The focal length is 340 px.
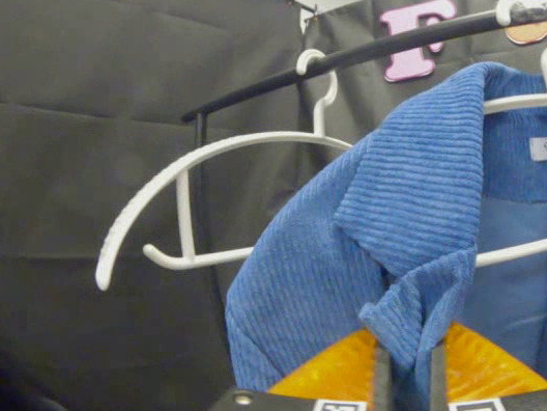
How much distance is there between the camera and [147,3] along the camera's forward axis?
2.787 ft

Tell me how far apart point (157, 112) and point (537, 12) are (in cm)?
94.1

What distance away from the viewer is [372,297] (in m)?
0.149

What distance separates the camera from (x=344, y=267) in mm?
154

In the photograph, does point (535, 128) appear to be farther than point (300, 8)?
No

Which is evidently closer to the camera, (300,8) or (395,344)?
(395,344)

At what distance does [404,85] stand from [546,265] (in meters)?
0.895

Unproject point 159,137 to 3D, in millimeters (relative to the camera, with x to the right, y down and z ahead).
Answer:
(-344, -195, 908)

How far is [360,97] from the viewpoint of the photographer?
3.270ft

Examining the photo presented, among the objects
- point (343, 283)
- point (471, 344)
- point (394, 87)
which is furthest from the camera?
point (394, 87)

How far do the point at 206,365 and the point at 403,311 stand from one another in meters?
1.002

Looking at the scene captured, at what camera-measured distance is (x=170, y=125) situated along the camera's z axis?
36.49 inches

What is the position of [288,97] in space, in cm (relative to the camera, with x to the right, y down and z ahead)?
(3.8, -43.1, 113.2)

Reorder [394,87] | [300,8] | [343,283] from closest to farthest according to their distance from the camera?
1. [343,283]
2. [394,87]
3. [300,8]

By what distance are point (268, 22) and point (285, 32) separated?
0.087 metres

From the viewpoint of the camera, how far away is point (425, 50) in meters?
0.844

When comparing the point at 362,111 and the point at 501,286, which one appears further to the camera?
the point at 362,111

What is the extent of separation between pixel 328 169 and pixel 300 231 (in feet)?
0.124

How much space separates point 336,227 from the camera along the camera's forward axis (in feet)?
0.510

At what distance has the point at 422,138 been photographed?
13.3 centimetres

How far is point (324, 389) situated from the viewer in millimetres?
93

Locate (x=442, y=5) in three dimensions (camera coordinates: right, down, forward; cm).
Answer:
(49.7, -73.7, 78.4)

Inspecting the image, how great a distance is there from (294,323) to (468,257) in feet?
0.301
